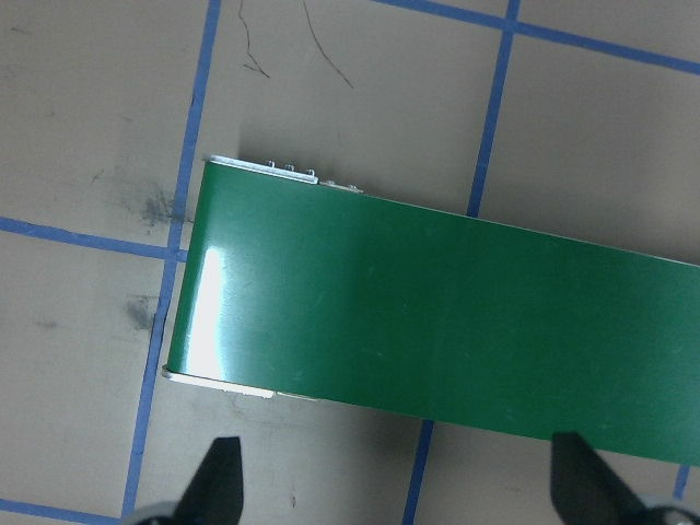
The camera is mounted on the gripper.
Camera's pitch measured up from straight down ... 4°
